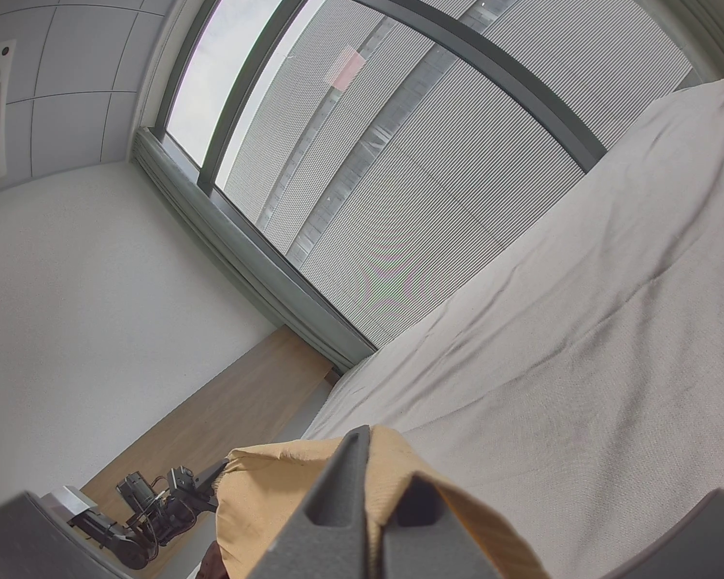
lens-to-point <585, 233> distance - 16.3 inches
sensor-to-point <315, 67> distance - 39.3 inches
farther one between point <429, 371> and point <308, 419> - point <308, 419>
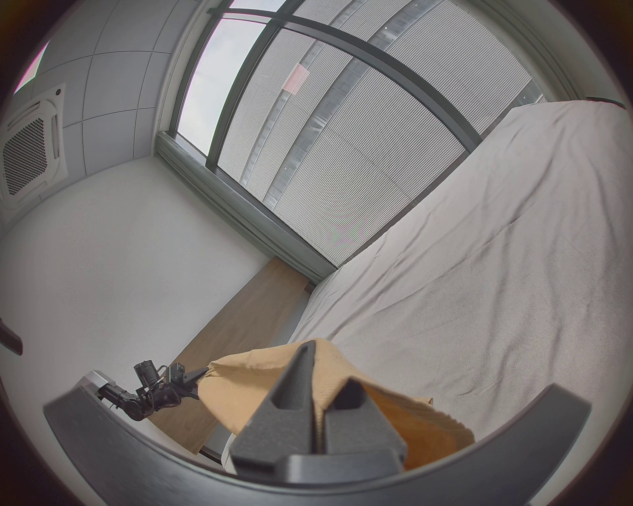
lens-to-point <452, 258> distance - 16.0 inches
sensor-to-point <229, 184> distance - 57.0 inches
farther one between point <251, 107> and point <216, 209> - point <216, 209>
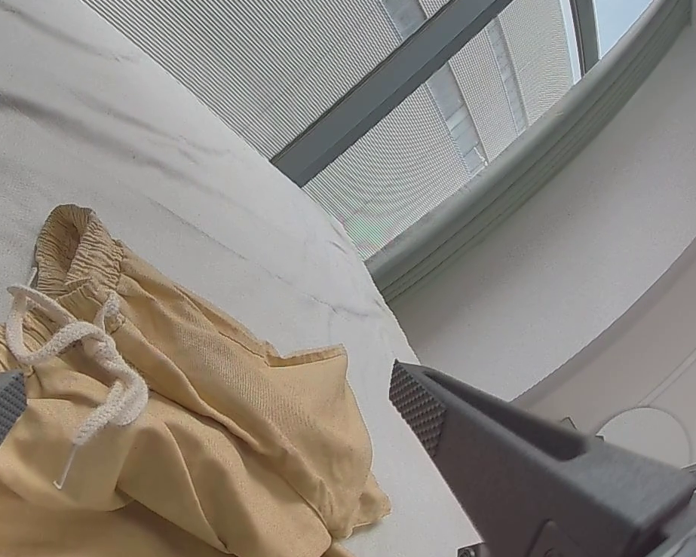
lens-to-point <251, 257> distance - 23.7 inches
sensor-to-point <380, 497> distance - 17.6 inches
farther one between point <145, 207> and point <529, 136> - point <529, 136>
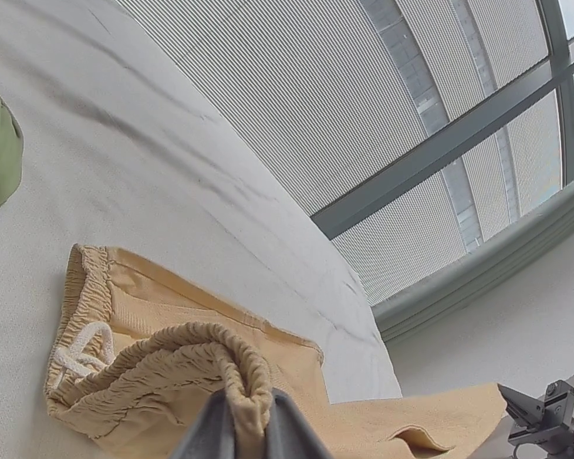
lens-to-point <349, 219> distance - 58.3 inches
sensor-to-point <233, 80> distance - 43.4 inches
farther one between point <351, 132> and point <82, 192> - point <351, 132>
